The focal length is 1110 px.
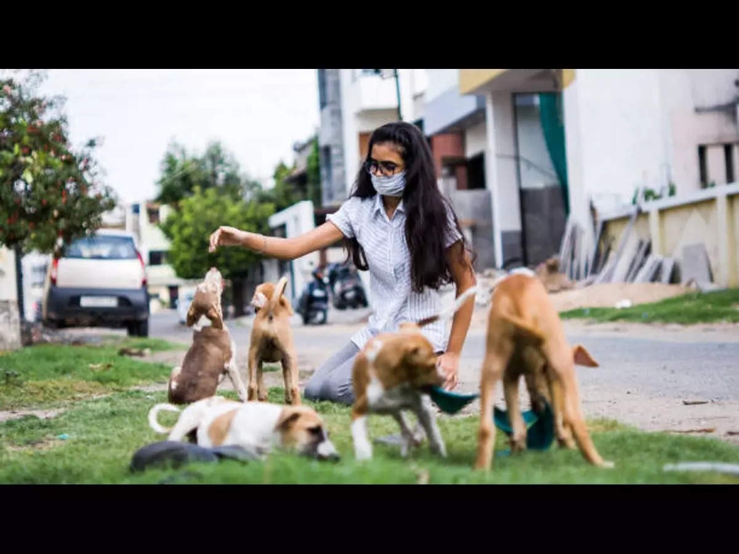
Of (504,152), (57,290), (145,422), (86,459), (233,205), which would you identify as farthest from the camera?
(233,205)

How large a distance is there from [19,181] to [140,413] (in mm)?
7996

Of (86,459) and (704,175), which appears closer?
(86,459)

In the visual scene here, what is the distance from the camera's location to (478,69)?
86.5ft

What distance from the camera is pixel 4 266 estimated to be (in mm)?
22906

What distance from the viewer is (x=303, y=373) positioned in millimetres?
10242

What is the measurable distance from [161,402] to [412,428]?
297cm

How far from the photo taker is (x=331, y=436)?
171 inches

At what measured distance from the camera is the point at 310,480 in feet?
10.6

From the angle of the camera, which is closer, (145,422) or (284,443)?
(284,443)

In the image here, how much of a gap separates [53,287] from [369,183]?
12285 millimetres

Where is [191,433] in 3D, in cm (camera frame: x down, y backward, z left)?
(61, -430, 69)

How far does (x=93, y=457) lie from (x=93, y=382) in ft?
15.4

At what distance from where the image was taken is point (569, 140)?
24594 millimetres

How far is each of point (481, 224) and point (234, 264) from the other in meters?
11.2

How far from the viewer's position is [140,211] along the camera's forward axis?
6681 cm

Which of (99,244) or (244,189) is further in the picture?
(244,189)

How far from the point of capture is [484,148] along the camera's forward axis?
101 feet

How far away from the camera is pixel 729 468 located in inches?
137

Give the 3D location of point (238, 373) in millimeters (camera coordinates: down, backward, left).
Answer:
(533, -6125, 727)

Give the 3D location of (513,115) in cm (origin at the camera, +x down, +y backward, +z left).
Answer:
(-409, -2800, -364)

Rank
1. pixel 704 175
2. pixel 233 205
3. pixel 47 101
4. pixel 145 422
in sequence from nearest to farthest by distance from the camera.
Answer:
pixel 145 422, pixel 47 101, pixel 704 175, pixel 233 205

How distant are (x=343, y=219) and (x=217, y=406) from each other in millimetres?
1570
